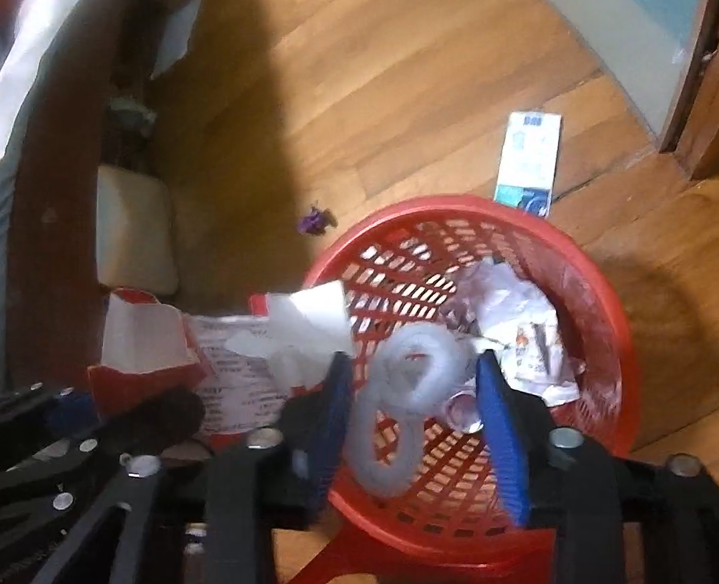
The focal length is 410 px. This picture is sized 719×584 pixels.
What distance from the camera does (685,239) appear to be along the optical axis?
0.368 meters

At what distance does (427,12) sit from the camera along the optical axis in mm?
567

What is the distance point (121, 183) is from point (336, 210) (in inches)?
20.22

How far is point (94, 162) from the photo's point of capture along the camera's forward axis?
0.500m

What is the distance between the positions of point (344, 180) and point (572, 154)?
339 millimetres

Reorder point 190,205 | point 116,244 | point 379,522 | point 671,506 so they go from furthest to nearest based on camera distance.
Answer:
point 190,205 > point 116,244 > point 379,522 > point 671,506

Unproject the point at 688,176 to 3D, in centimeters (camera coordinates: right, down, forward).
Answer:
(39.1, -13.4, 36.2)

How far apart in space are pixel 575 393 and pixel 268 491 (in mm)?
396

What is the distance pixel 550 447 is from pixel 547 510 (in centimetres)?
1.6

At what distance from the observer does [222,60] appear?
33.15 inches

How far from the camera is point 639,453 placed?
1.251 feet

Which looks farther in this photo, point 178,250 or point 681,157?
point 178,250

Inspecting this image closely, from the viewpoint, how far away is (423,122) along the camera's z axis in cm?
55.8

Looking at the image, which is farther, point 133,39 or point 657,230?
point 133,39

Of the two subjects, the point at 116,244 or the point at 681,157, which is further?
the point at 116,244

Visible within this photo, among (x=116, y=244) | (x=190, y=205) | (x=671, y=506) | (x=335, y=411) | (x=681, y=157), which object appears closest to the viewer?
(x=671, y=506)

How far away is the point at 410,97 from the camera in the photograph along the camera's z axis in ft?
1.877

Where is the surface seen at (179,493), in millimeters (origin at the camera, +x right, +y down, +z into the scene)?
(-39, 43, 74)

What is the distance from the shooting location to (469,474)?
375 millimetres

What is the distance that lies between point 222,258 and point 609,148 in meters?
0.672

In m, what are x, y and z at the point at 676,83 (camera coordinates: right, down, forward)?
(0.283, -0.187, 0.254)

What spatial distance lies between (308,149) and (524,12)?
16.56 inches

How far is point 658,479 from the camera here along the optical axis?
0.209 ft
